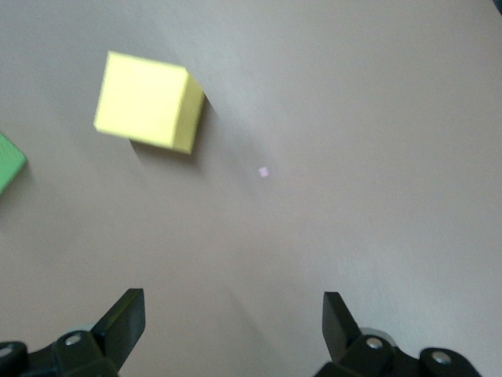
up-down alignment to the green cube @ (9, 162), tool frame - 7.9 cm up
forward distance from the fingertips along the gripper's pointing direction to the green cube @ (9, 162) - 13.3 cm
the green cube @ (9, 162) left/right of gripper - left
